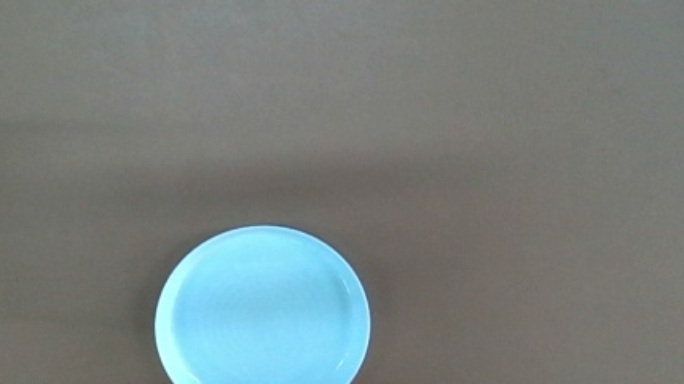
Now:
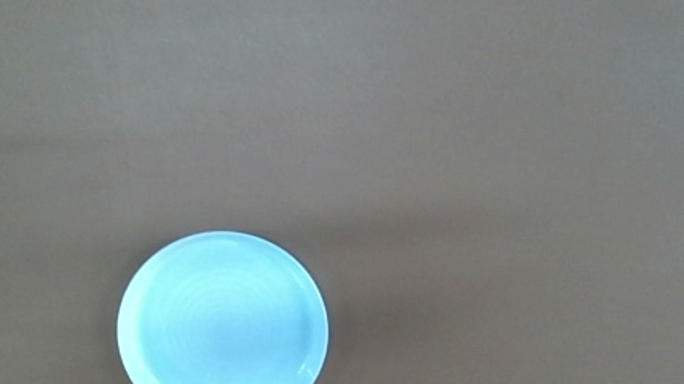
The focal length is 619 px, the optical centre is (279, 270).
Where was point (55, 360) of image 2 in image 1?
[88, 351]
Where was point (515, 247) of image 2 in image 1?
[563, 248]
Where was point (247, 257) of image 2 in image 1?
[291, 251]
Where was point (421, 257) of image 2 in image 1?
[467, 255]
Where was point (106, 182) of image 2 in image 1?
[146, 170]
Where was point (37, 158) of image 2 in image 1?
[74, 143]
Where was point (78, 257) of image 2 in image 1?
[115, 247]
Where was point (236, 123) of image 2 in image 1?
[285, 112]
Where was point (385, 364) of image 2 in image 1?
[424, 361]
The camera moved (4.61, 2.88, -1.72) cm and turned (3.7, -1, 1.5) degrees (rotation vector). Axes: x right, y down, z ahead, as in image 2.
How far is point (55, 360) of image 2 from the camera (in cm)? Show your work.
Same point in image 1: (88, 351)
Lens distortion: small
With the camera's turn undone = (88, 351) rotated by (-3.7, 1, -1.5) degrees = (100, 396)
Disparity in x = 100 − 55 = 45 px
Pixels from centre = 100 − 279 = -179 px
Depth = (focal length × move right − pixels from centre × move ahead) / disparity = (619 × 4.61 − (-179) × (-1.72)) / 45 = (2853.59 − 307.88) / 45 = 2545.71 / 45 = 56.6 cm
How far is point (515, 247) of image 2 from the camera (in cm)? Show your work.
Same point in image 1: (563, 248)
Lens distortion: small
With the camera's turn undone = (563, 248) rotated by (-3.7, 1, -1.5) degrees = (576, 280)
Disparity in x = 576 − 515 = 61 px
Pixels from centre = 576 − 279 = 297 px
Depth = (focal length × move right − pixels from centre × move ahead) / disparity = (619 × 4.61 − 297 × (-1.72)) / 61 = (2853.59 − (-510.84)) / 61 = 3364.43 / 61 = 55.2 cm
